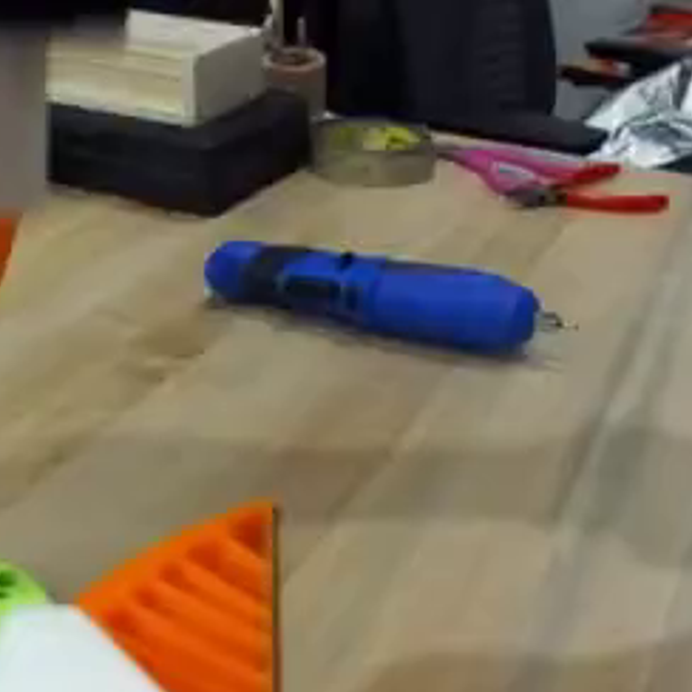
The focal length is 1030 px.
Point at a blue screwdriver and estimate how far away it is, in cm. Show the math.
Pixel: (446, 304)
Opposite edges: (208, 266), (561, 325)
Span in the image = √((561 - 208)² + (325 - 266)²) = 358 px
Physical span ≈ 22.6 cm
Distance from the camera = focal length · physical span / span in the image = 1030 · 22.6 / 358 = 65.0 cm
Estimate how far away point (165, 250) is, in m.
0.736
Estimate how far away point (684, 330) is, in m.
0.647
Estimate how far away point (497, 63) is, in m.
1.784
